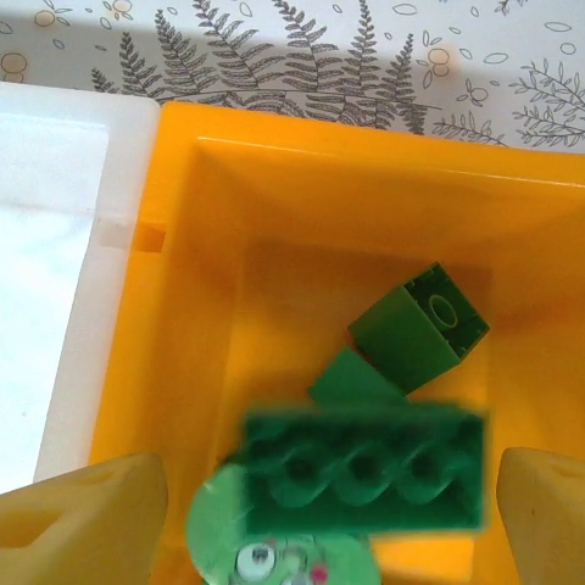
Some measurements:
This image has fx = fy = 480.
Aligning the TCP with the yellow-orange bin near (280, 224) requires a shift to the left.
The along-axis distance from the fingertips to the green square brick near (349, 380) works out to 5 centimetres.
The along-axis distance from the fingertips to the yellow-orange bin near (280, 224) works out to 8 centimetres.
